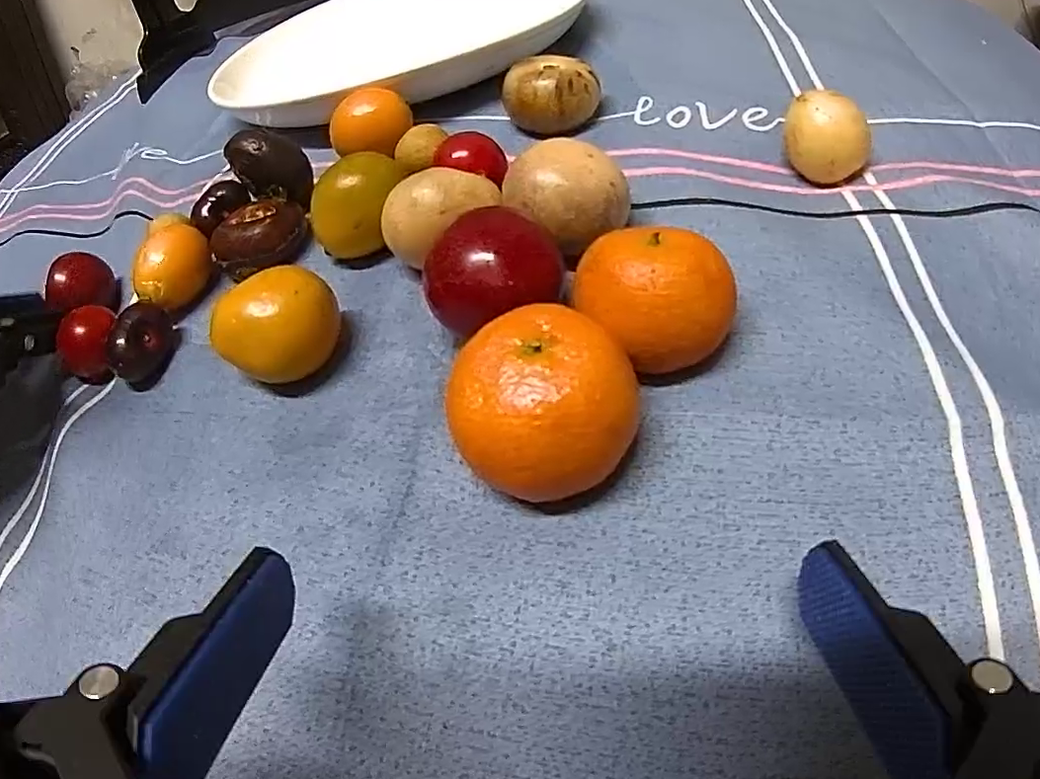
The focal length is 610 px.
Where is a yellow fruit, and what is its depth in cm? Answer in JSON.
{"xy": [280, 323], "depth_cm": 16.6}
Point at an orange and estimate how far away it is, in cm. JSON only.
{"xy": [543, 394], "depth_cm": 12.6}
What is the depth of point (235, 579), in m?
0.090
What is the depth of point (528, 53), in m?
0.289
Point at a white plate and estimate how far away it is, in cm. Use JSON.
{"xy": [428, 33], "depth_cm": 37.3}
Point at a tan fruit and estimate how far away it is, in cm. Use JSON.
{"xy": [422, 206], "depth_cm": 18.4}
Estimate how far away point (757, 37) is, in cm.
29.6
